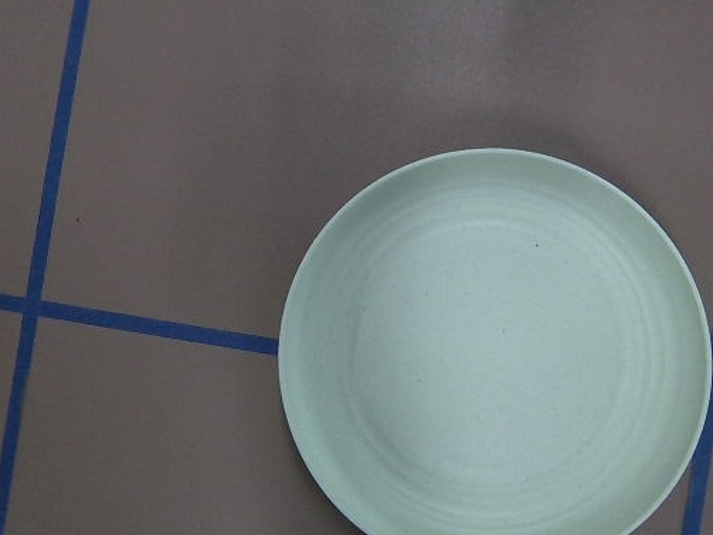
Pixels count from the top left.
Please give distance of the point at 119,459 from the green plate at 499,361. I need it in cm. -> 23.8 cm
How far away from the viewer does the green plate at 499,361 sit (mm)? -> 379 mm
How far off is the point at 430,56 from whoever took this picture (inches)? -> 15.1 in
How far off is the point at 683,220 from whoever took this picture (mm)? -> 374 mm
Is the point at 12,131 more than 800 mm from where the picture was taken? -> nope
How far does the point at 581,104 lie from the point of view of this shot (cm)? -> 37.7 cm
